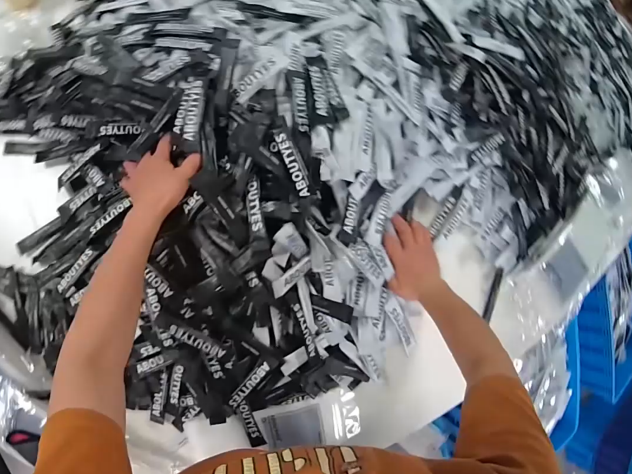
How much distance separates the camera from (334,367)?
1.777ft

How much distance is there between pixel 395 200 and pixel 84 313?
1.544 ft

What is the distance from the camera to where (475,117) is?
1.992 ft

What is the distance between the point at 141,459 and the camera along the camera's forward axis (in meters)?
0.45

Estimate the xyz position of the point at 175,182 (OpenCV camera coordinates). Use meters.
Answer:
(-0.171, -0.069, 0.420)

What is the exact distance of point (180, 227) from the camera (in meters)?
0.46

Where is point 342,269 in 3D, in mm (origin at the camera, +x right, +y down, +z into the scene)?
(40, 47, 526)

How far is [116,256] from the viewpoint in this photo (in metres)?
0.34

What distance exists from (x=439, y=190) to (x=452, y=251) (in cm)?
11.9

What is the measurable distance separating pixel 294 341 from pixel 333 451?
0.719 feet

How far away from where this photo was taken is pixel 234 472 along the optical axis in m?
0.27

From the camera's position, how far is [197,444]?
0.49m

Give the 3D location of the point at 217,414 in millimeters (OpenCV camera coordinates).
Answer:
(-132, 258, 467)

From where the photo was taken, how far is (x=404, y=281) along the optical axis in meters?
0.57

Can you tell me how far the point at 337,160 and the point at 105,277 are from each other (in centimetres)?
33.0

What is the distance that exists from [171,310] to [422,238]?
40.3 centimetres

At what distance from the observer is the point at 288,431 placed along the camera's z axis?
52.7 cm
